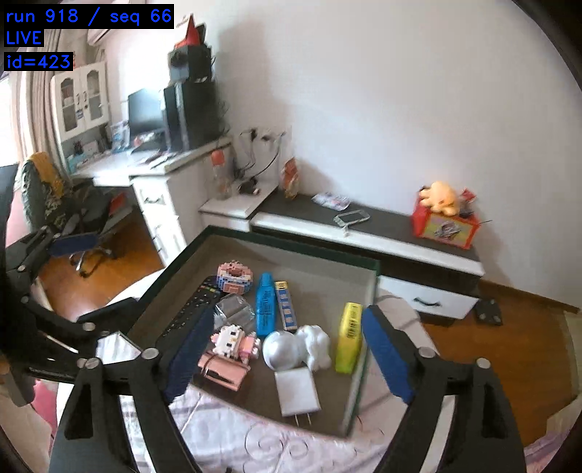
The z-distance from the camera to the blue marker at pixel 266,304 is twenty-eight centimetres.
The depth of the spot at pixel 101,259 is one hundred thirty-nine centimetres.
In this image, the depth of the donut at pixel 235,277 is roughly thirty centimetres.
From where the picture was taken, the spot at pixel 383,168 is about one hundred centimetres away.
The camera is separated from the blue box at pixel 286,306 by twenty-eight centimetres.
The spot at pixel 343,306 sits thirty centimetres from the camera.
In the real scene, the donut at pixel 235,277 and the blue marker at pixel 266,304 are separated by six centimetres, point to point.
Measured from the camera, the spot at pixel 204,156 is one hundred two centimetres away.
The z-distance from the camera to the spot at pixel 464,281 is eighty-three centimetres.
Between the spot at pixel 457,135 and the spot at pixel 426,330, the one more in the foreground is the spot at pixel 457,135.
